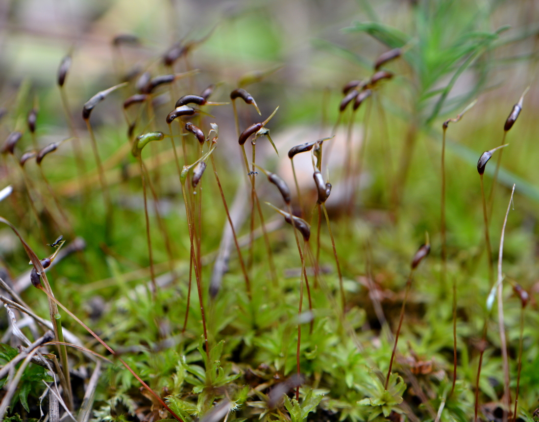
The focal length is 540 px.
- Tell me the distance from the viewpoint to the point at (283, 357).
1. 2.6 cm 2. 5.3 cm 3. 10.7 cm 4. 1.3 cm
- 2
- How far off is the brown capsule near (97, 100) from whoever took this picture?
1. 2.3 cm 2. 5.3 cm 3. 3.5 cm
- 2
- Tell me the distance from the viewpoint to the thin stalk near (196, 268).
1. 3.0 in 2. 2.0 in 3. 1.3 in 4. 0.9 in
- 2
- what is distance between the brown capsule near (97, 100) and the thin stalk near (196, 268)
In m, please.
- 0.019 m
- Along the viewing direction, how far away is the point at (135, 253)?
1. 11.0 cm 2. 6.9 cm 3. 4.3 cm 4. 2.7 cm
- 2
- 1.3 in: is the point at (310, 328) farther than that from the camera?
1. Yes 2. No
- 1
